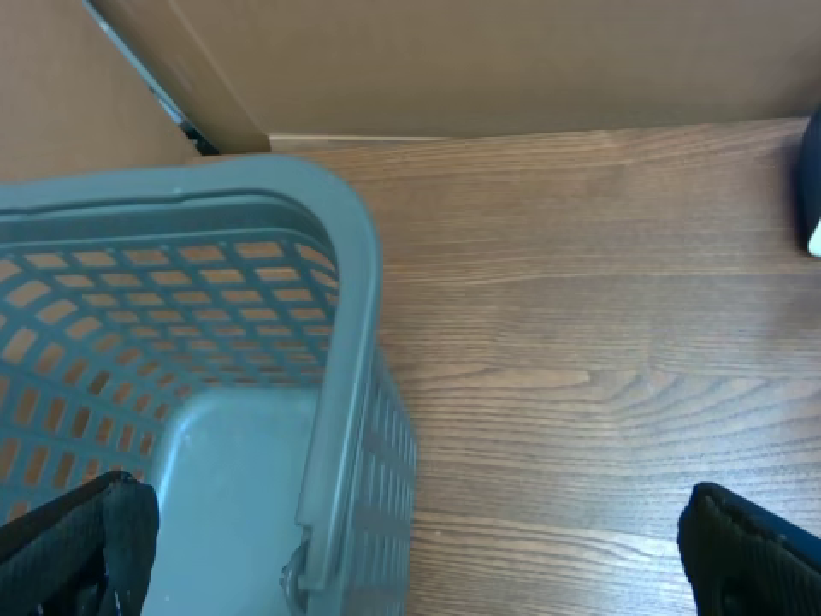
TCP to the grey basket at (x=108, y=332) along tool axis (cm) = 27.6
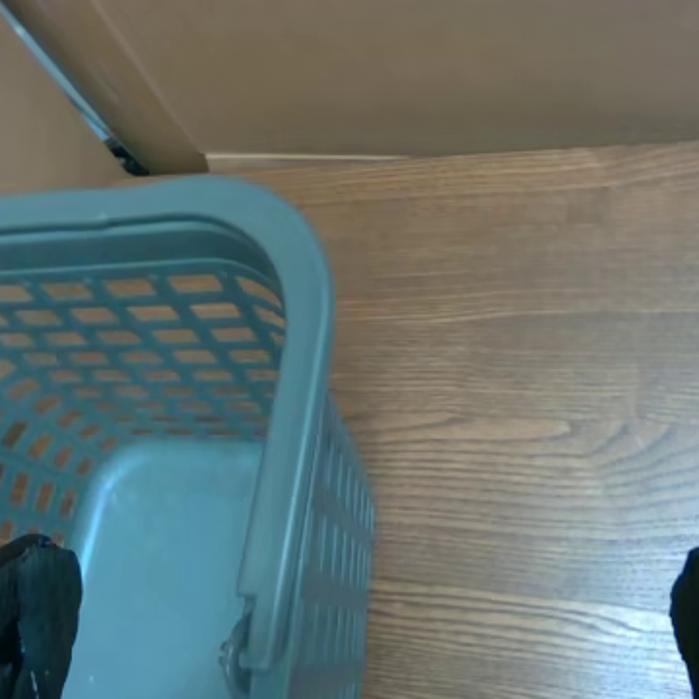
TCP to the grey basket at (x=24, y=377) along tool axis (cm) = 28.1
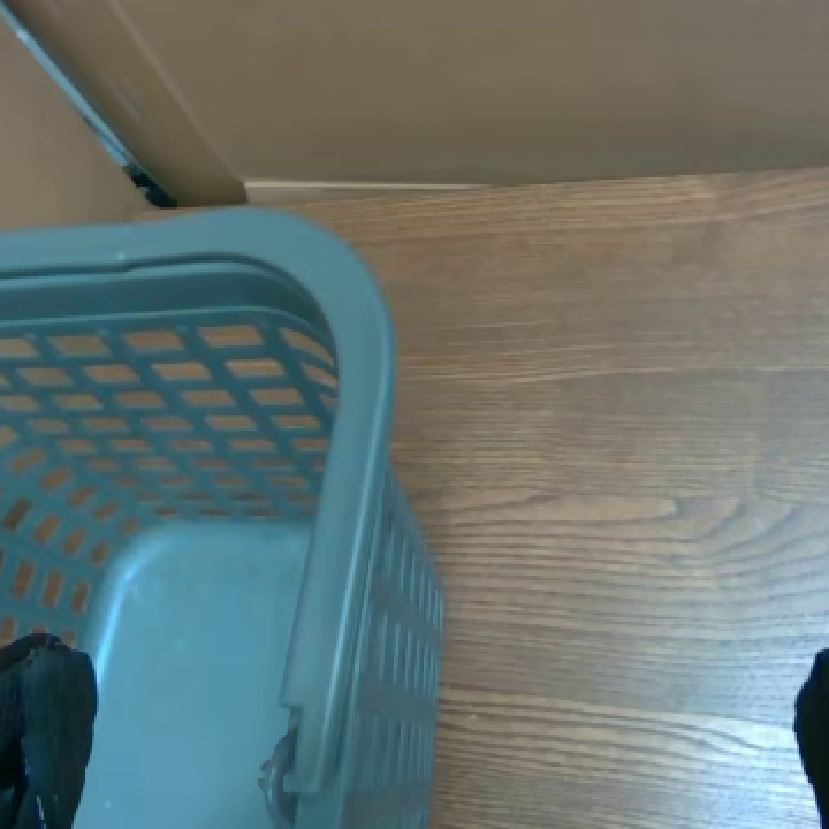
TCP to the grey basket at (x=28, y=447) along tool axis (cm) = 28.1
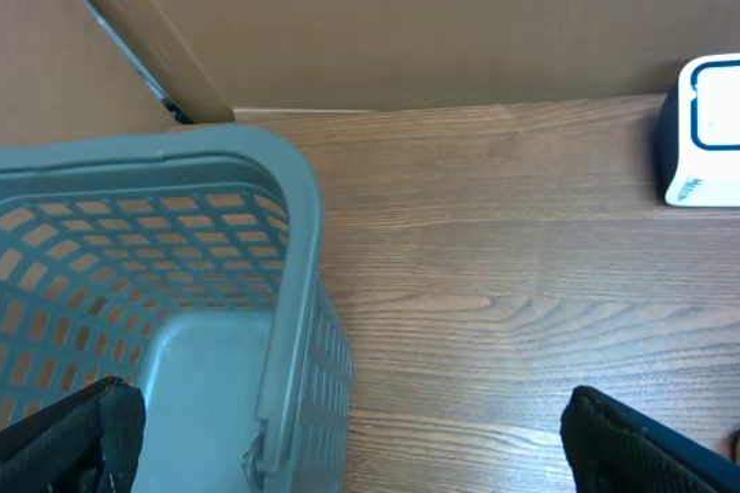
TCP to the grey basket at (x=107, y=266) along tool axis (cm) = 28.3
